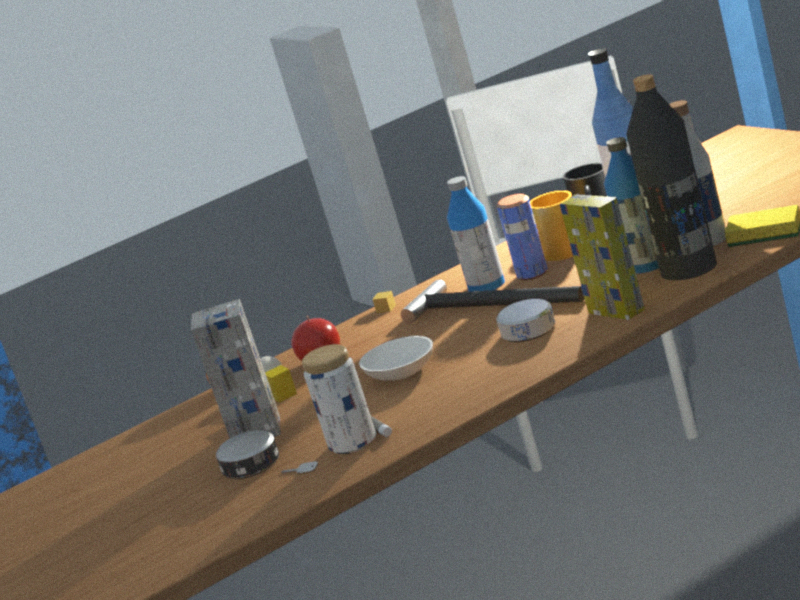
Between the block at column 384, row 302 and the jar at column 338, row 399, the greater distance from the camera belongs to the block.
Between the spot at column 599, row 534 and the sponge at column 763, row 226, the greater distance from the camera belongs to the spot at column 599, row 534.
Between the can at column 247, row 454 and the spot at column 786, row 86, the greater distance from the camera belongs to the spot at column 786, row 86.
